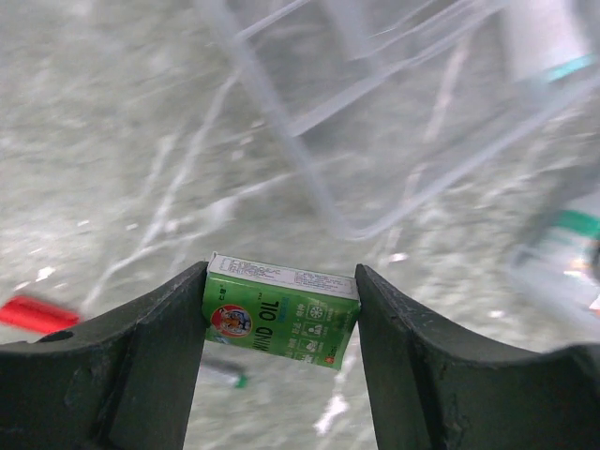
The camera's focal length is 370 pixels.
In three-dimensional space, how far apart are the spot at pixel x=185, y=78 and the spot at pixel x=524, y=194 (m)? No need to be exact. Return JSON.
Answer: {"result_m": 0.24}
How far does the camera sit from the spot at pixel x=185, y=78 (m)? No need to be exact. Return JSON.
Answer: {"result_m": 0.18}
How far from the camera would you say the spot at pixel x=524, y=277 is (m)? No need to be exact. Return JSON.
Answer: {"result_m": 0.26}
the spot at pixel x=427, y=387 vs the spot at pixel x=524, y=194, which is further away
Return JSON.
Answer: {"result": "spot at pixel x=524, y=194"}
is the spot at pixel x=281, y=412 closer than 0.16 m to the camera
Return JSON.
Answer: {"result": false}
